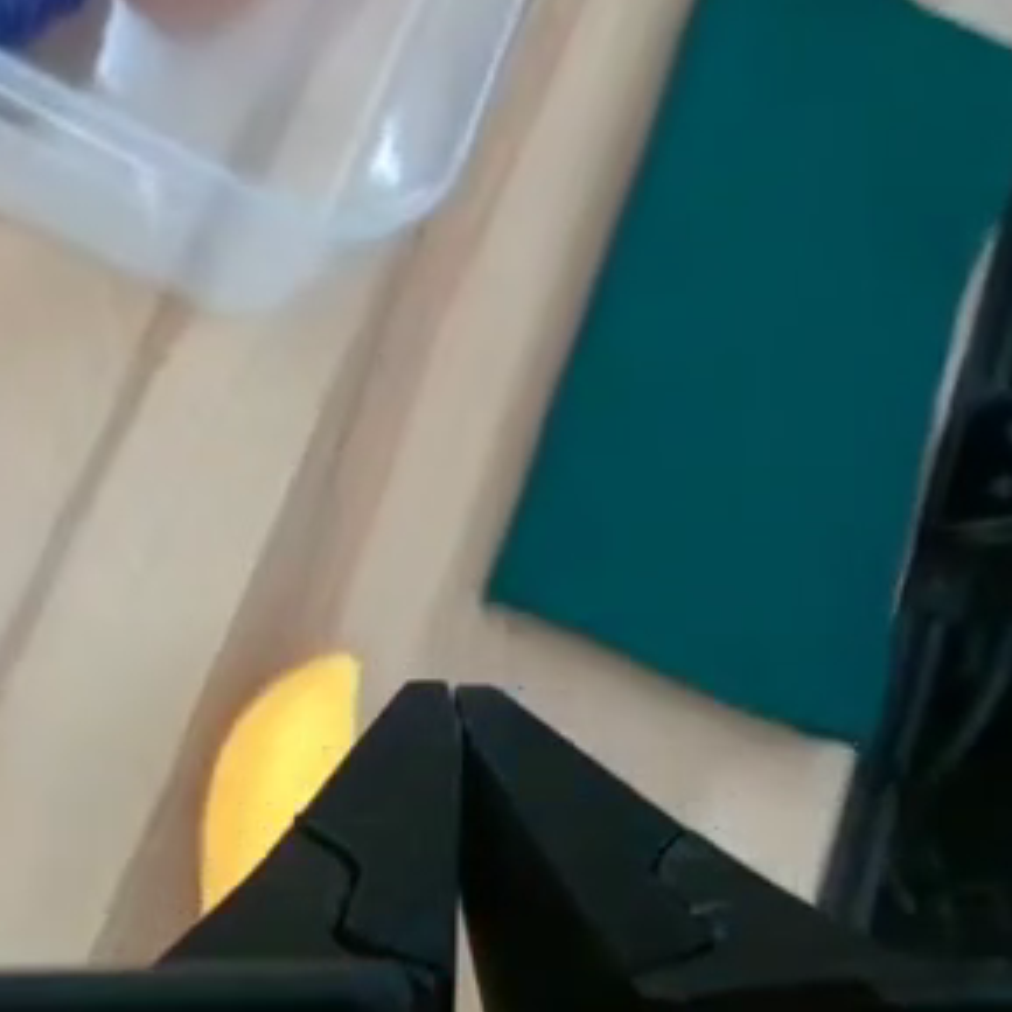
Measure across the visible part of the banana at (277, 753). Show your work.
Physical size ≈ 5.7 cm
Edges: (199, 858), (350, 656)
Size in the image = sqrt((350 - 199)^2 + (858 - 656)^2) = 252 px
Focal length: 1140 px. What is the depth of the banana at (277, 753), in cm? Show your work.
Depth = focal length * physical size / size in the image = 1140 * 5.7 / 252 = 25.8 cm
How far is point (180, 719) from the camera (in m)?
0.275
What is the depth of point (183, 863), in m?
0.271
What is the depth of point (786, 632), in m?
0.318
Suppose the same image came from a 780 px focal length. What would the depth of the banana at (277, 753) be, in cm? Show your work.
Depth = focal length * physical size / size in the image = 780 * 5.7 / 252 = 17.6 cm
